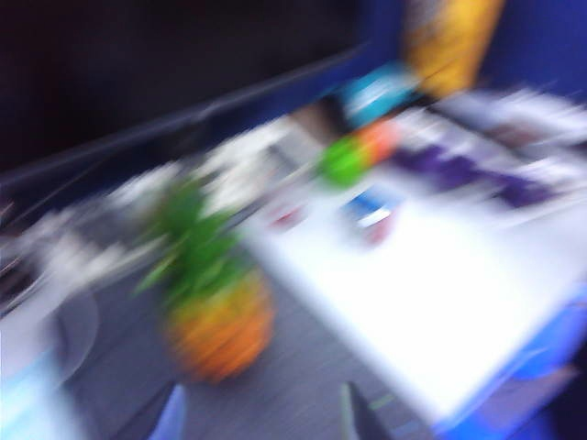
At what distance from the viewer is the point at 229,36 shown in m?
0.551

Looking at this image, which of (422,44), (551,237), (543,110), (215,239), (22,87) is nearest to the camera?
(215,239)

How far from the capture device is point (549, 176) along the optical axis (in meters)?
0.679

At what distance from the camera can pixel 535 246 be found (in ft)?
2.084

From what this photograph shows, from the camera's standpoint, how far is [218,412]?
43.2 cm

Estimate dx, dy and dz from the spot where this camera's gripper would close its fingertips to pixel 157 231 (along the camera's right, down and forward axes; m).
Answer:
(-0.119, -0.029, 0.276)

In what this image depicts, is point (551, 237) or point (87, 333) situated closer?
point (87, 333)

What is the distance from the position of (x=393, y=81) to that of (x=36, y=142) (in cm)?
69.8

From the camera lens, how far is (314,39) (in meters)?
0.650

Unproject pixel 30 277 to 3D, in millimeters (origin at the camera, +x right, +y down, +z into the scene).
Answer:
(-368, 76, 569)

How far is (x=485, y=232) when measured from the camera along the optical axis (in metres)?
0.659

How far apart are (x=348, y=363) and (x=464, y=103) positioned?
599 millimetres

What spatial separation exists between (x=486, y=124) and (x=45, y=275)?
0.763m

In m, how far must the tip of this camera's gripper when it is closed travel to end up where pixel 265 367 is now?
0.397

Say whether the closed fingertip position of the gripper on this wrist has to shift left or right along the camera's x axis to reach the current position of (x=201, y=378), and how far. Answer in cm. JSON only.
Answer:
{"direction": "left", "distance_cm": 10.1}

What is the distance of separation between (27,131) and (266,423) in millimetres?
400

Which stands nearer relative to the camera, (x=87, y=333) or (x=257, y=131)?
(x=87, y=333)

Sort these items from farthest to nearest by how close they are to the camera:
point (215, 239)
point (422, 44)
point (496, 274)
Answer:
point (422, 44)
point (496, 274)
point (215, 239)

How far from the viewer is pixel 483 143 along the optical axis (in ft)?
2.392

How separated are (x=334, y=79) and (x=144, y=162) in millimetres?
441

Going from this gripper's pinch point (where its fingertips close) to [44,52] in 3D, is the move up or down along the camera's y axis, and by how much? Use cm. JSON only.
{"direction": "up", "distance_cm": 20.9}

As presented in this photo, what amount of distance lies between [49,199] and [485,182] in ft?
2.268

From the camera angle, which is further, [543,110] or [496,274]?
[543,110]

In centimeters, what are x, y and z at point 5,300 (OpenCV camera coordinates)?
(-38.8, 10.4, 54.7)

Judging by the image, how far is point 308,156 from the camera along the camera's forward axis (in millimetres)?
746

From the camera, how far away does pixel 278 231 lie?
667mm

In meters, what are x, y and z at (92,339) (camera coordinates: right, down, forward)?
(-0.247, 0.140, 0.495)
